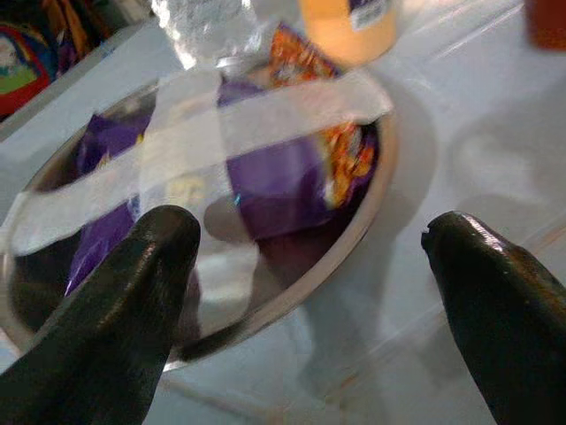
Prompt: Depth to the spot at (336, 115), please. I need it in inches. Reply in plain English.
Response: Around 5.0 inches.

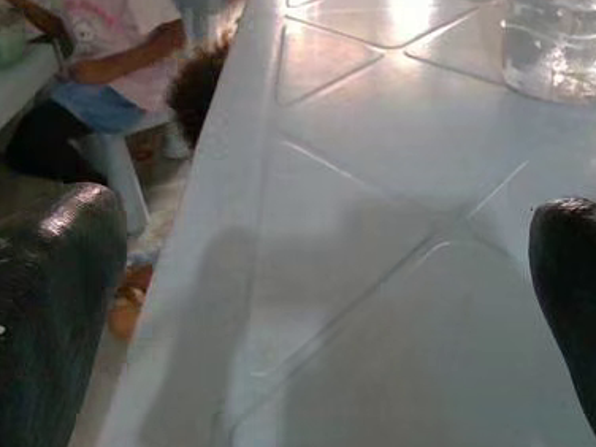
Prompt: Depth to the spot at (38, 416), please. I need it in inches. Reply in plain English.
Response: Around 2.8 inches.

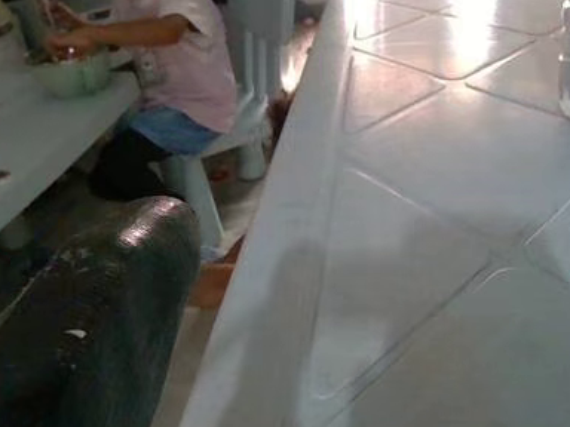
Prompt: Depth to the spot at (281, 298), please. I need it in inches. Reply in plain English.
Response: Around 7.8 inches.

